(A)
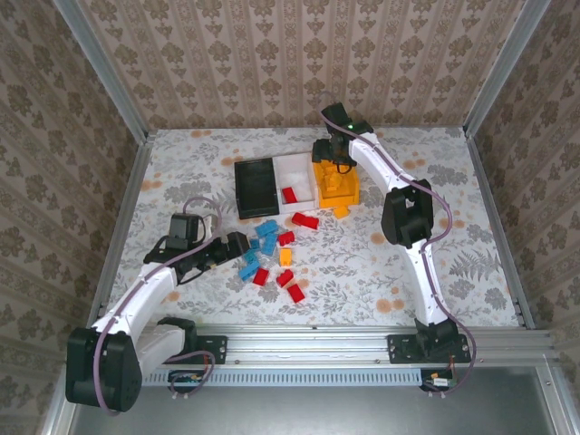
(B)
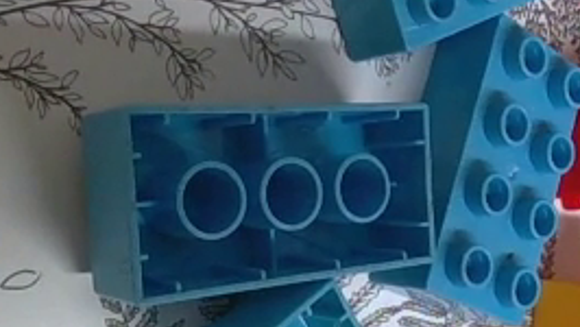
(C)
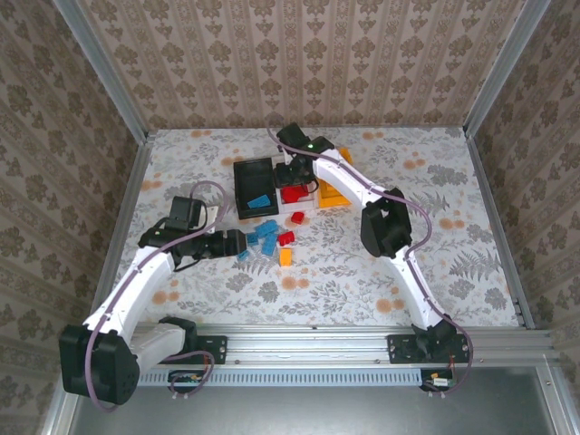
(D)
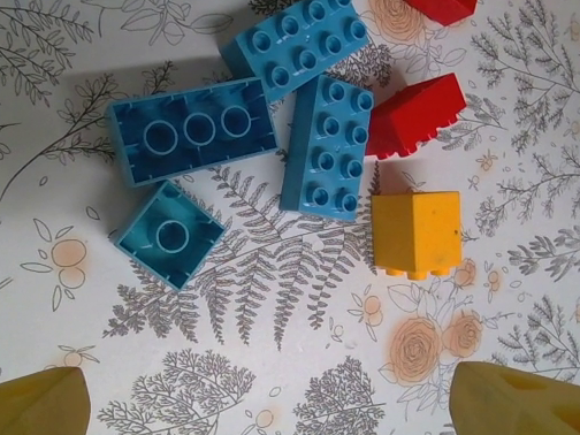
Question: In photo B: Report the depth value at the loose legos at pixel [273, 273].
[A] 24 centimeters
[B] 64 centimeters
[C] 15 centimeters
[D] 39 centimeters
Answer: [C]

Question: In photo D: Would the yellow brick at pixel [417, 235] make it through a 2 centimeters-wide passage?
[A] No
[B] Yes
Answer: [A]

